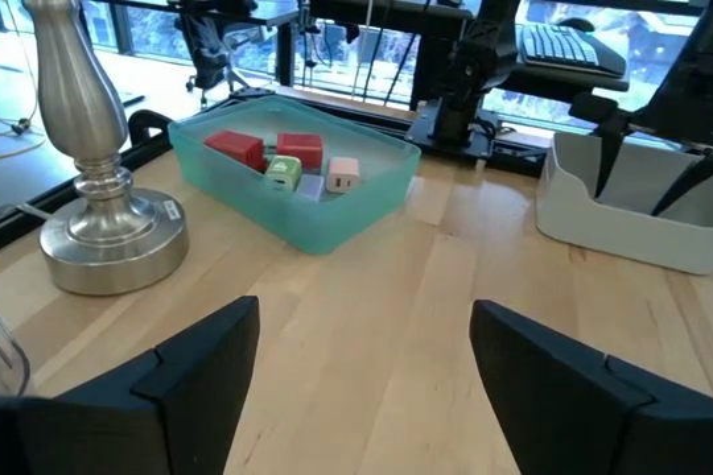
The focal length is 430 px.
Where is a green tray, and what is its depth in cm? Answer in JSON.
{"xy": [339, 223], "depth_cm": 42.6}
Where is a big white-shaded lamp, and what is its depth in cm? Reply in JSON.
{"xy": [97, 173], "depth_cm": 35.2}
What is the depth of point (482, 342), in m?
0.10
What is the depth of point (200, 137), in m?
0.54
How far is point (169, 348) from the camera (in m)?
0.07
